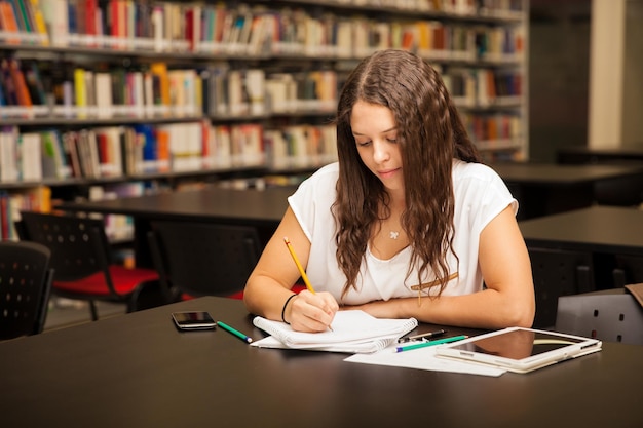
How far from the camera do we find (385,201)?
204cm

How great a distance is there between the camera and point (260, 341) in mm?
1629

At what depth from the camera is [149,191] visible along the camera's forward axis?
5957 millimetres

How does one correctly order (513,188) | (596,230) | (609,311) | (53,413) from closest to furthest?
(53,413), (609,311), (596,230), (513,188)

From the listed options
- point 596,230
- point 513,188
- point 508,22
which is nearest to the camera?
point 596,230

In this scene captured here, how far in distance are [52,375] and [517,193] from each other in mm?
3778

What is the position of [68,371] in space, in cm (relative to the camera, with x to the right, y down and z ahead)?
(-39, 24, 147)

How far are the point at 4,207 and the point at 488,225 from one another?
379 cm

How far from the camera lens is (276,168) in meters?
6.75

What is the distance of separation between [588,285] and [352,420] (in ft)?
5.31

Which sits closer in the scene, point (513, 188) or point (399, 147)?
point (399, 147)

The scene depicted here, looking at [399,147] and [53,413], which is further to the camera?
[399,147]

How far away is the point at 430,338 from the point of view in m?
1.66

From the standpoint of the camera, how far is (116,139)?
18.3ft

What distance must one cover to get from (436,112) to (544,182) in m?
3.00

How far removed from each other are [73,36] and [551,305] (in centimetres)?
355

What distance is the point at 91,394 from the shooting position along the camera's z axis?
53.1 inches

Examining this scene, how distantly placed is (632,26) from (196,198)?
699cm

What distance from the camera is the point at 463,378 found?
1386 mm

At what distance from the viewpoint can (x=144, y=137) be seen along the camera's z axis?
5766mm

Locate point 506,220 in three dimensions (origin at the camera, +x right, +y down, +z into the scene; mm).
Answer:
(371, 12, 1916)

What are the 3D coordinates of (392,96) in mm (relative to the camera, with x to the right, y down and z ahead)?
(137, -225, 1841)
